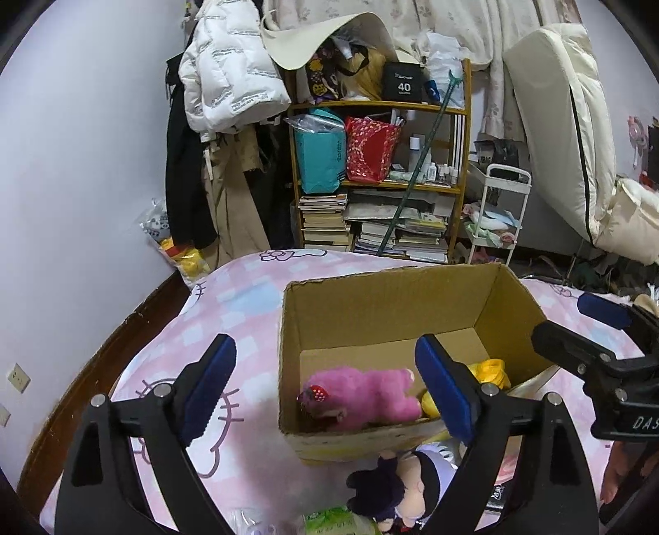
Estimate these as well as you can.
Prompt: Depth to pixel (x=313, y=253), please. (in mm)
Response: 515 mm

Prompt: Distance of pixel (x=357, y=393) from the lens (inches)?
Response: 8.0 in

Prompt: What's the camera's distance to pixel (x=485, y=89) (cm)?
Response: 78.8 cm

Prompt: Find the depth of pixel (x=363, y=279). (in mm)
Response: 239 mm

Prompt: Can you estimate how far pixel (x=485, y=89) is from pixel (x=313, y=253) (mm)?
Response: 1147 mm

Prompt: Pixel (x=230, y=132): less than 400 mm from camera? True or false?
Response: false

